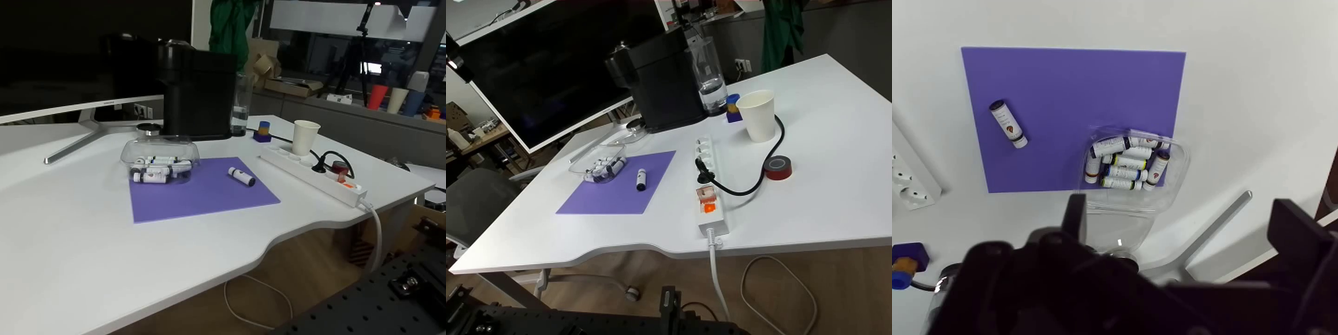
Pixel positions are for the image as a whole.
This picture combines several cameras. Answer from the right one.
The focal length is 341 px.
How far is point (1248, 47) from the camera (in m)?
0.534
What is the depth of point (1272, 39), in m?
0.534
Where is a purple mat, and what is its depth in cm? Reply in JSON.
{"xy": [1077, 89], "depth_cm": 52.8}
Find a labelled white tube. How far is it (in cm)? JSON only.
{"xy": [1008, 122], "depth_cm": 52.0}
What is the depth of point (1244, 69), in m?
0.556
